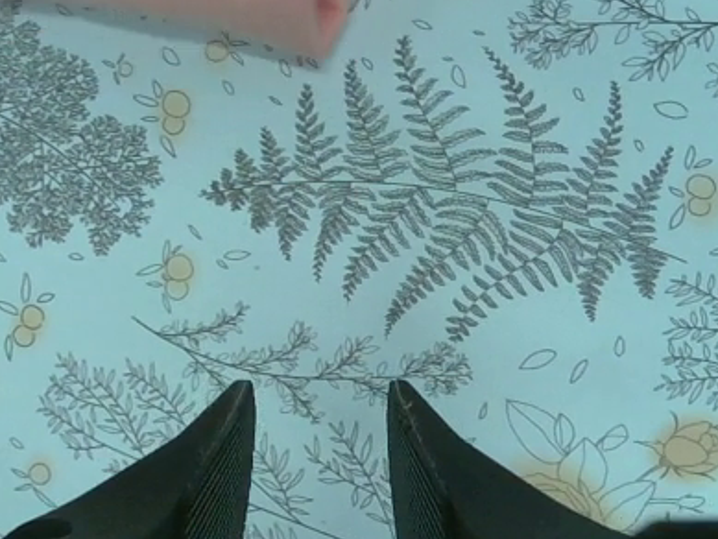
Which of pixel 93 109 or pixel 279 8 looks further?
pixel 93 109

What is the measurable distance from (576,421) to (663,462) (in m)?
0.029

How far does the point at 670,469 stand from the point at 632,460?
0.48 inches

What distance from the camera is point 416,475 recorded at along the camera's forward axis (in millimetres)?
98

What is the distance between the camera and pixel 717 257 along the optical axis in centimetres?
23.6

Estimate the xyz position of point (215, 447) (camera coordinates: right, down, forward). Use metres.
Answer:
(-0.021, 0.026, 0.103)

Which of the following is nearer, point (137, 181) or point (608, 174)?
point (608, 174)

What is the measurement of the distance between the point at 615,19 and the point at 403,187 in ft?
0.290

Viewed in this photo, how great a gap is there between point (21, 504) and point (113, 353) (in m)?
0.068

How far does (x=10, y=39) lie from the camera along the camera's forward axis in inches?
10.83

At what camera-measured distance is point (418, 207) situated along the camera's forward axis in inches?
9.83

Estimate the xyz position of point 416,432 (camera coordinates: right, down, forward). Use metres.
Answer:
(0.009, 0.025, 0.112)

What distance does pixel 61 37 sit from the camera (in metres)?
0.272

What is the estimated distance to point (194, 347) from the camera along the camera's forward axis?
0.841ft

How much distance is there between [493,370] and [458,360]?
0.012 m

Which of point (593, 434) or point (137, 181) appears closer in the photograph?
point (593, 434)

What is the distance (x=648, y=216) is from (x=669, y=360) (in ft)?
0.154

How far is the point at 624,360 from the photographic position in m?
0.237

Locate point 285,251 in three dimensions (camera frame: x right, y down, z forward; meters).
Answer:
(-0.026, -0.006, 0.254)

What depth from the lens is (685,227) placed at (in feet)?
0.780

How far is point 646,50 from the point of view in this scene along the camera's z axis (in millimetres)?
244
